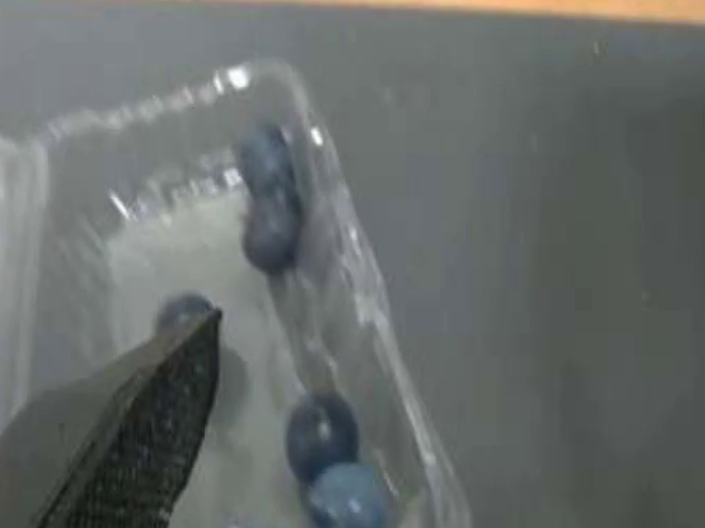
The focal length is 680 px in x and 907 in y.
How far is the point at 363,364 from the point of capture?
0.224 meters

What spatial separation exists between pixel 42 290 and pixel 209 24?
0.570 feet

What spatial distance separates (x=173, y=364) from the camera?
105 mm

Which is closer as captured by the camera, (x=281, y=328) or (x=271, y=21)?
(x=281, y=328)

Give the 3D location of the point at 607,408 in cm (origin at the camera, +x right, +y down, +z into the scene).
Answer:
(7.8, 3.3, 20.0)

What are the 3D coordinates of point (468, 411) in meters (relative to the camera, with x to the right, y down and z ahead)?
(0.036, 0.034, 0.206)

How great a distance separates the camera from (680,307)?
0.222 metres

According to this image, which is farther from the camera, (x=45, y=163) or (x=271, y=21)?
(x=271, y=21)

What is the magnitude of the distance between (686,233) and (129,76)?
275 millimetres

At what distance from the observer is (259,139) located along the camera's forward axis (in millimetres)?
282

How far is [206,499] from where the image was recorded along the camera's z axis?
0.199 m

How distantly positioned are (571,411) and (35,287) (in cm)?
19.6

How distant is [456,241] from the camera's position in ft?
0.847

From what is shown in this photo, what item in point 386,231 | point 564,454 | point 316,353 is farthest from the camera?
point 386,231

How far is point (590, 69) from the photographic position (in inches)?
12.93

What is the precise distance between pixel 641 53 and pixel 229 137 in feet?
0.675

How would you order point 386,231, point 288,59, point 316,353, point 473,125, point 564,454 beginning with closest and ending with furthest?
1. point 564,454
2. point 316,353
3. point 386,231
4. point 473,125
5. point 288,59

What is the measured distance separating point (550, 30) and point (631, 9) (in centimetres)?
5.2

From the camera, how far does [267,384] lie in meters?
0.224

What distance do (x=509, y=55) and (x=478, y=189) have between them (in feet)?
0.305

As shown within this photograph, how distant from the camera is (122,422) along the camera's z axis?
91 millimetres

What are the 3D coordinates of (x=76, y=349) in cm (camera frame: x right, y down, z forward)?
(-9.3, 2.2, 24.4)
